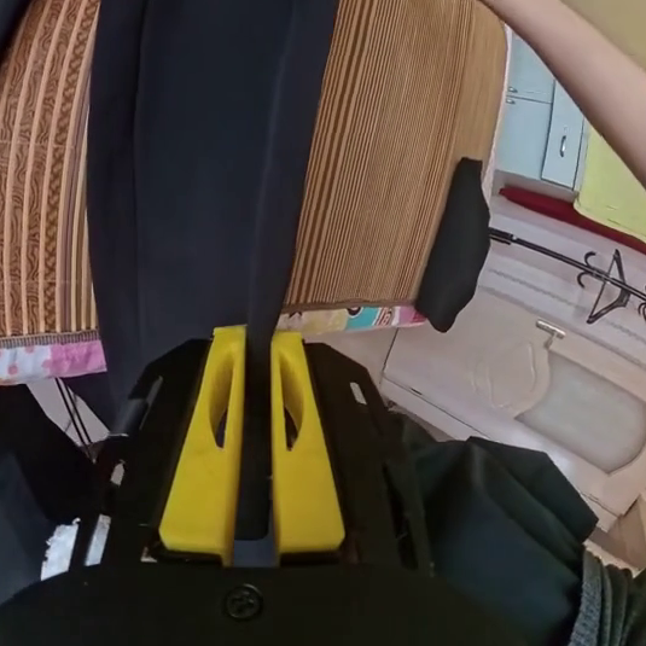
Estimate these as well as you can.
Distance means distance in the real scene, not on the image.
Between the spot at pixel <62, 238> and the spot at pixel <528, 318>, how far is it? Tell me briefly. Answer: About 7.4 ft.
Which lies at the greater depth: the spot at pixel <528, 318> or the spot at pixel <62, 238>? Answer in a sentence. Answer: The spot at pixel <528, 318> is further.
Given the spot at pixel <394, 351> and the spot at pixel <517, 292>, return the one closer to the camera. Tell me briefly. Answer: Looks like the spot at pixel <517, 292>.
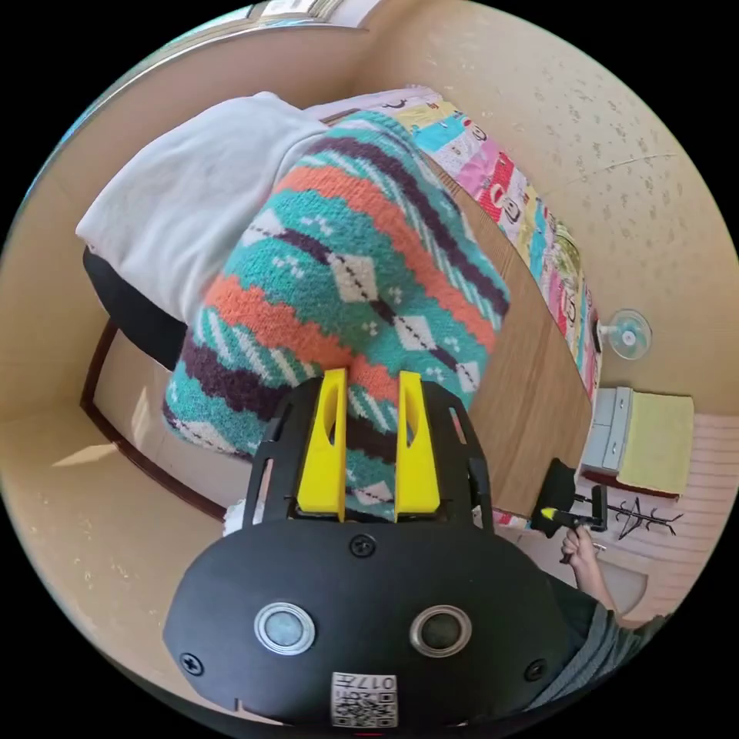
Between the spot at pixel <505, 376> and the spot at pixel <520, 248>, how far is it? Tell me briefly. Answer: About 1.6 ft.
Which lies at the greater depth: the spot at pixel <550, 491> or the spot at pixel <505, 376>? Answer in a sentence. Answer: The spot at pixel <550, 491> is further.
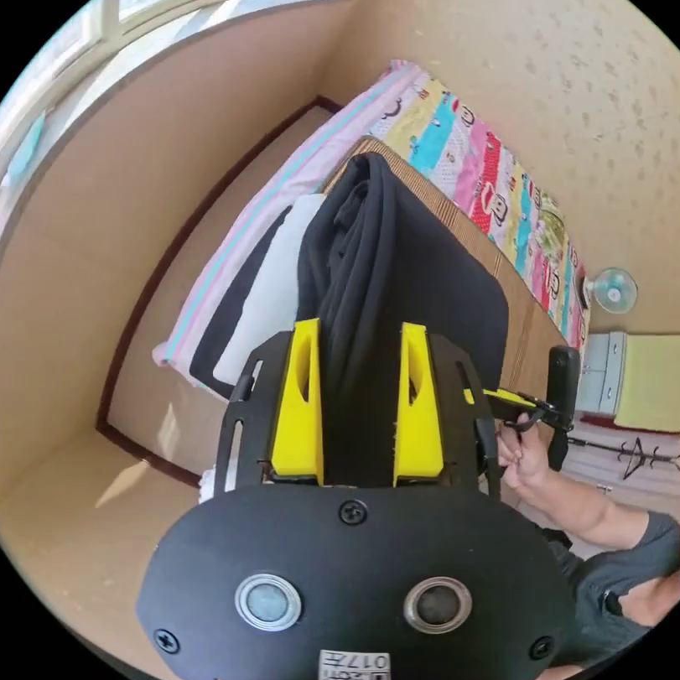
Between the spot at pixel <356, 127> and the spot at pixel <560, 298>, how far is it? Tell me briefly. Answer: About 4.4 ft.
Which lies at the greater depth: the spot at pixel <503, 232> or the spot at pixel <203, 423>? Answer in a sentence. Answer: The spot at pixel <203, 423> is further.
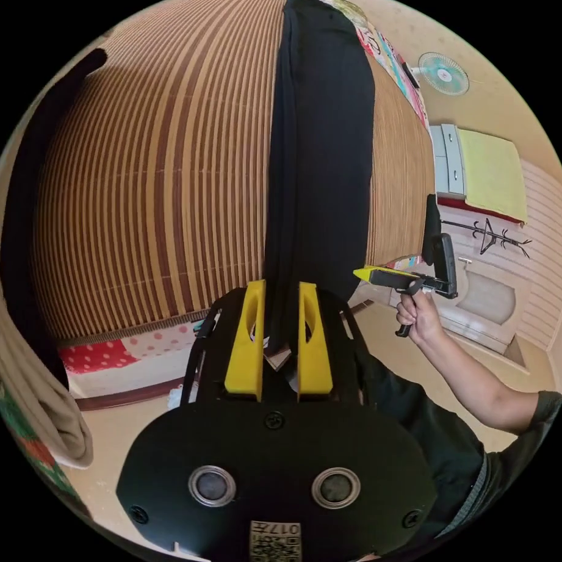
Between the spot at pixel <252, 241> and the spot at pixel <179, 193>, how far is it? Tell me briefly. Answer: About 0.3 ft.
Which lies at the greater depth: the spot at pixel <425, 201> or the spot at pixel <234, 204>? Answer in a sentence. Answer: The spot at pixel <425, 201> is further.
